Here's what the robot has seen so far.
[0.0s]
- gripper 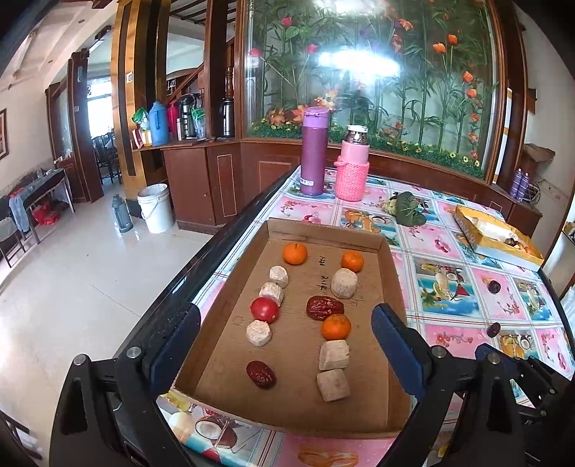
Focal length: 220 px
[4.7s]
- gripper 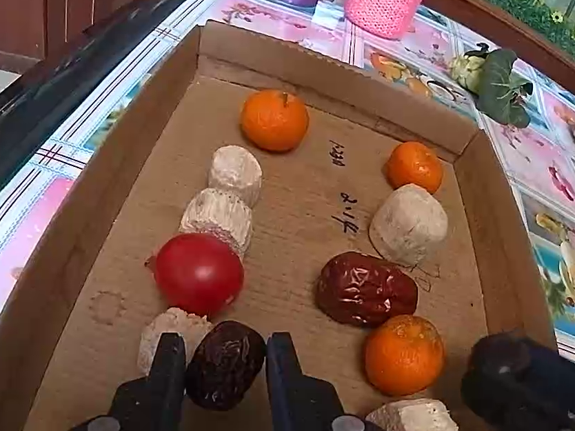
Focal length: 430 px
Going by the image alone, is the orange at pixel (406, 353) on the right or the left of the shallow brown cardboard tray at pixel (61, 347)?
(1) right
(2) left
(1) right
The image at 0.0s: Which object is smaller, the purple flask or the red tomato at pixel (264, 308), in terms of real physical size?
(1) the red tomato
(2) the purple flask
(1) the red tomato
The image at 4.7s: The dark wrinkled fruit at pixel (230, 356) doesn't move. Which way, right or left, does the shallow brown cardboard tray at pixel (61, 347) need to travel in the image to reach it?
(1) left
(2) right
(2) right
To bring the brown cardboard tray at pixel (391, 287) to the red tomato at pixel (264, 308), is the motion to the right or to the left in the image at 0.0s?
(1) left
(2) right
(1) left
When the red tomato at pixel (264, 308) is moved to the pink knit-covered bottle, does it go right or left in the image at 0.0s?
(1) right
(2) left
(1) right
